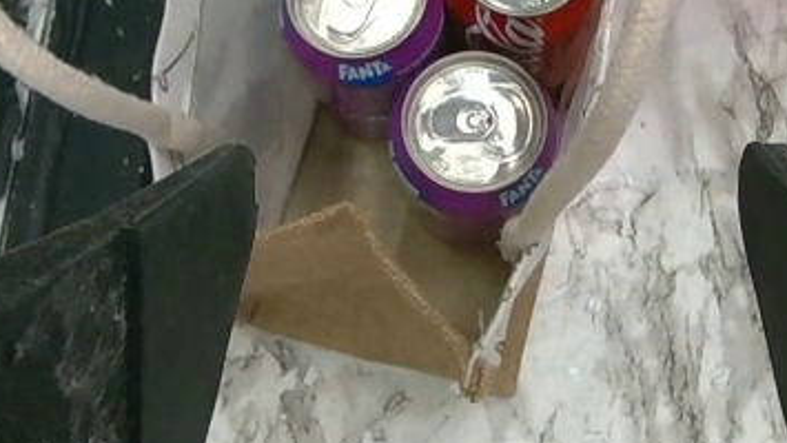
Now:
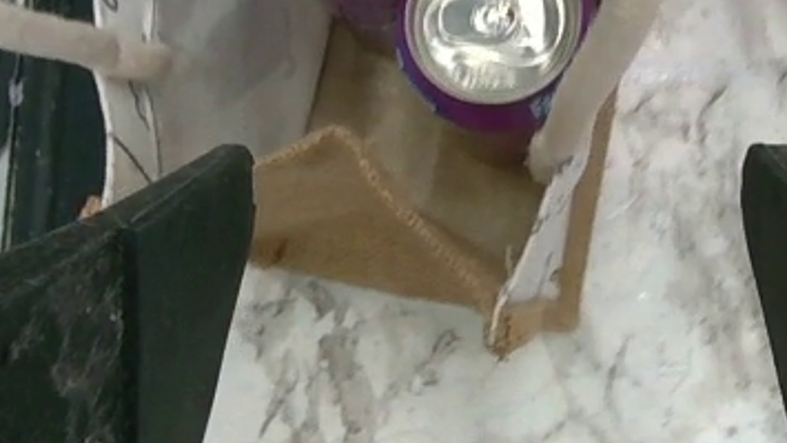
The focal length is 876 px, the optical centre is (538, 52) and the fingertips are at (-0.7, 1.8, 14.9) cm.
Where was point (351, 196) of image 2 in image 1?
[335, 263]
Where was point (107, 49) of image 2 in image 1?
[162, 125]
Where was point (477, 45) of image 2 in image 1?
[460, 142]
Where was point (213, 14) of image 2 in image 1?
[230, 96]
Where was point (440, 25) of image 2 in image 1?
[430, 123]
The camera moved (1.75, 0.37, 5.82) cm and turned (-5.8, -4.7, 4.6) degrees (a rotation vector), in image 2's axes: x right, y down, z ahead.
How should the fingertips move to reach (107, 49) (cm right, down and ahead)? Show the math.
Same point in image 1: (162, 125)
Lens distortion: small
With the camera's turn undone = (162, 125) rotated by (5.8, 4.7, -4.6) degrees = (249, 61)
Shift in x = 249 − 107 = 142 px
Pixels from centre = 249 − 538 = -289 px
Depth = (focal length × move right − pixels from centre × move ahead) ÷ shift = (876 × 1.75 − (-289) × 5.82) ÷ 142 = (1533 − (-1681.98)) ÷ 142 = 3214.98 ÷ 142 = 22.6 cm
Right of the camera = (x − centre x) × depth ÷ focal length = (107 − 538) × 22.6 ÷ 876 = -11.1 cm
Down from the camera = (y − centre y) × depth ÷ focal length = (49 − 52) × 22.6 ÷ 876 = -0.1 cm
Offset = (right, down, depth) − fingertips = (-11.1, -0.1, 22.6) − (-0.7, 1.8, 14.9) = (-10.4, -1.9, 7.7) cm
Between the fingers? no
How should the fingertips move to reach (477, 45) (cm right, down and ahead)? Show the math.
Same point in image 1: (460, 142)
Lens distortion: small
With the camera's turn undone = (460, 142) rotated by (5.8, 4.7, -4.6) degrees = (536, 56)
Shift in x = 536 − 477 = 59 px
Pixels from centre = 536 − 538 = -2 px
Depth = (focal length × move right − pixels from centre × move ahead) ÷ shift = (876 × 1.75 − (-2) × 5.82) ÷ 59 = (1533 − (-11.64)) ÷ 59 = 1544.64 ÷ 59 = 26.2 cm
Right of the camera = (x − centre x) × depth ÷ focal length = (477 − 538) × 26.2 ÷ 876 = -1.8 cm
Down from the camera = (y − centre y) × depth ÷ focal length = (45 − 52) × 26.2 ÷ 876 = -0.2 cm
Offset = (right, down, depth) − fingertips = (-1.8, -0.2, 26.2) − (-0.7, 1.8, 14.9) = (-1.1, -2.0, 11.3) cm
Between the fingers? no
